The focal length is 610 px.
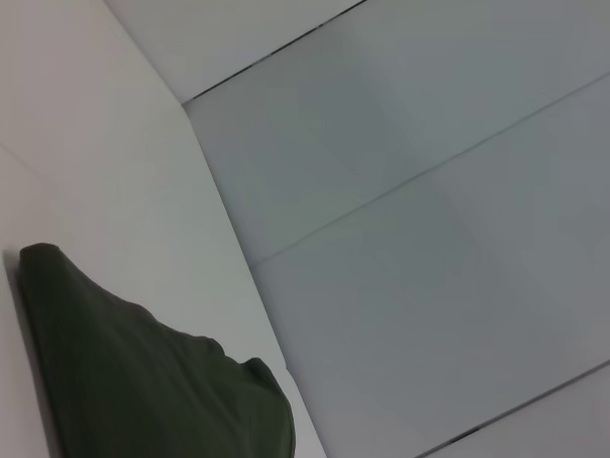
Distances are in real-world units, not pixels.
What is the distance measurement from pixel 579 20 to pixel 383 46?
0.33 metres

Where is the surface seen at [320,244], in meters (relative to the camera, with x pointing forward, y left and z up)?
(1.031, -0.026, -0.026)

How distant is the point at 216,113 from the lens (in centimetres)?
120.2

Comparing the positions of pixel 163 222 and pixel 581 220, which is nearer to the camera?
pixel 163 222

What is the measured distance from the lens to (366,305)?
96.1 centimetres

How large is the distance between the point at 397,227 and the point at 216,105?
45.2 cm

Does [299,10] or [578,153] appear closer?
[578,153]

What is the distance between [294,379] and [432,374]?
20.7 centimetres

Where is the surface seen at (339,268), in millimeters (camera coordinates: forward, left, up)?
(1001, -57, -64)

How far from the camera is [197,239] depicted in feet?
2.58

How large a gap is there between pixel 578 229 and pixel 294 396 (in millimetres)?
483

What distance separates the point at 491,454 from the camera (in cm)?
82.2

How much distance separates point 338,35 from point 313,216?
377mm

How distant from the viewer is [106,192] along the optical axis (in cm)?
54.9

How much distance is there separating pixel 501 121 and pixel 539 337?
1.207 ft

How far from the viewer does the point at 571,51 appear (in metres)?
1.05

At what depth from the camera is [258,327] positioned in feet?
2.84

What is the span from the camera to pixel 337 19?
3.946 feet

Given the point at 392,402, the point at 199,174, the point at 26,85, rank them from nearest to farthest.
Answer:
the point at 26,85 → the point at 392,402 → the point at 199,174

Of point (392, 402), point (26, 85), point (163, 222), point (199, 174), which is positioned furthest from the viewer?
point (199, 174)

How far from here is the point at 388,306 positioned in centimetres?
95.0

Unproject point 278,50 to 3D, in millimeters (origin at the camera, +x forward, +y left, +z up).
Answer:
(1213, 53, 350)

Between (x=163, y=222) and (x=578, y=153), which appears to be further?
(x=578, y=153)
